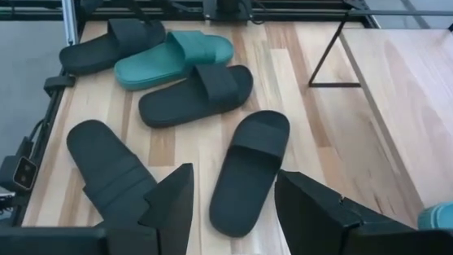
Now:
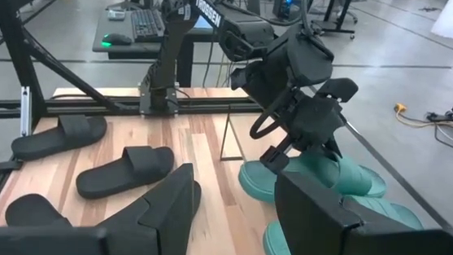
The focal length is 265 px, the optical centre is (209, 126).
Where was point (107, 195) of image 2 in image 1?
[176, 124]
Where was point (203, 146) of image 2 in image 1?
[286, 66]
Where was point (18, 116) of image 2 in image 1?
[60, 18]
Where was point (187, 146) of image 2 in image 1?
[266, 65]
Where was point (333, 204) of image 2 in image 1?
on the gripper
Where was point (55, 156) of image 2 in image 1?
[110, 72]
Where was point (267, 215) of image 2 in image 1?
[370, 163]
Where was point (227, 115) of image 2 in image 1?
[314, 24]
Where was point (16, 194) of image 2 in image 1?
[74, 117]
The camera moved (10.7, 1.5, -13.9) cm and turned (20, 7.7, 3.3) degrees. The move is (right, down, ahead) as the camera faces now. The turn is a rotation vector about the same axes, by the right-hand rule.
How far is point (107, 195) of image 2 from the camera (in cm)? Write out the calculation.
Match in image 1: (176, 124)
Lens distortion: small
Corrected for the turn = (176, 124) rotated by (-20, -7.7, -3.3) degrees = (138, 225)
Shift in x = 138 − 107 = 31 px
Pixels from centre = 138 − 209 = -71 px
Depth = (focal length × move right − pixels from centre × move ahead) ÷ shift = (265 × 10.7 − (-71) × (-13.9)) ÷ 31 = (2835.5 − 986.9) ÷ 31 = 1848.6 ÷ 31 = 59.6 cm
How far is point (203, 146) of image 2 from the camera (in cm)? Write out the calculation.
Match in image 1: (286, 66)
Lens distortion: small
Corrected for the turn = (286, 66) rotated by (-20, -7.7, -3.3) degrees = (246, 157)
Shift in x = 246 − 203 = 43 px
Pixels from centre = 246 − 209 = 37 px
Depth = (focal length × move right − pixels from centre × move ahead) ÷ shift = (265 × 10.7 − 37 × (-13.9)) ÷ 43 = (2835.5 − (-514.3)) ÷ 43 = 3349.8 ÷ 43 = 77.9 cm
